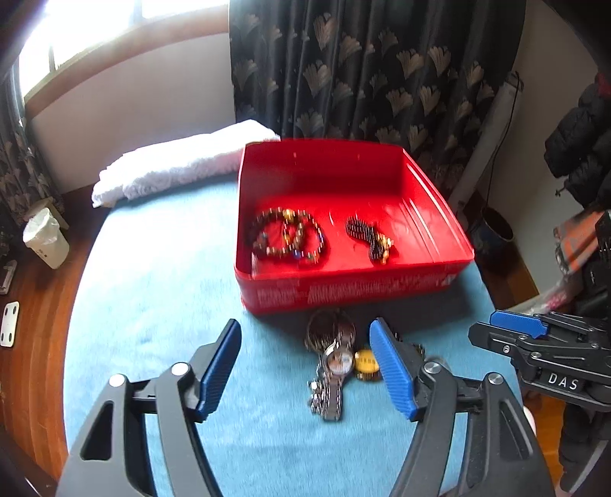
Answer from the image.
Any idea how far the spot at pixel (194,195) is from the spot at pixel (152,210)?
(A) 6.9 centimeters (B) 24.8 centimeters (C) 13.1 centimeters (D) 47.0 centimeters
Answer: A
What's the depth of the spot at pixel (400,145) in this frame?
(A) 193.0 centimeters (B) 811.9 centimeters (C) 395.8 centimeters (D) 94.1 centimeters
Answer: D
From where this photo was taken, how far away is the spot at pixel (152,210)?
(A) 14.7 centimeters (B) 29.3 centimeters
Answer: B
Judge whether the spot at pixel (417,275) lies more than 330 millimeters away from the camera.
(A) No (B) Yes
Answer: A
